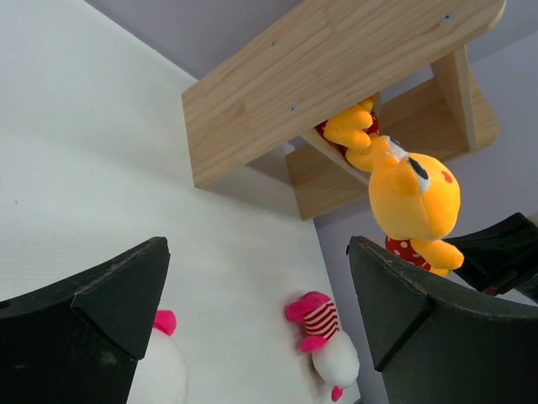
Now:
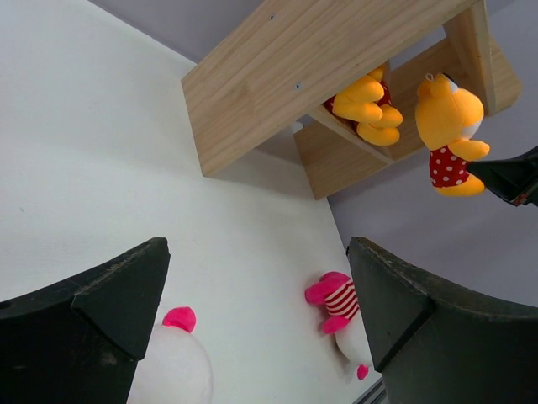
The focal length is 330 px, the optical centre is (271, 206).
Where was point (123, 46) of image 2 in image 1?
[129, 57]
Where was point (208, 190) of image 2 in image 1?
[198, 201]
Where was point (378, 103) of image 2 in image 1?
[367, 131]
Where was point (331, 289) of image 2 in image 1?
[311, 308]
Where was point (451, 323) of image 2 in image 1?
on the gripper
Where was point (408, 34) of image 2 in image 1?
[397, 70]
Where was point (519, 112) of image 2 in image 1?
[497, 152]
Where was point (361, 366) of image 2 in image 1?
[335, 387]
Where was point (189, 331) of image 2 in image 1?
[169, 334]
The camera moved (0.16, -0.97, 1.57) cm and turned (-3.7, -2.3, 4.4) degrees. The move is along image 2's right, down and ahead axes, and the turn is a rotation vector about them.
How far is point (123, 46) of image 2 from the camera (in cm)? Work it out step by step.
In image 1: (129, 57)
Lens distortion: small
Without the rotation = (129, 57) rotated by (3.7, 2.3, -4.4) degrees = (128, 45)
Parallax in x = 128 − 123 = 5 px, too small to triangulate
Depth by eye ≈ 51.4 cm
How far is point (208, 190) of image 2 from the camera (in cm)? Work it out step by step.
In image 1: (198, 201)
Lens distortion: small
Without the rotation = (198, 201) rotated by (3.7, 2.3, -4.4) degrees = (211, 185)
Parallax in y = 185 − 190 = -5 px, too small to triangulate
Depth by eye ≈ 53.9 cm
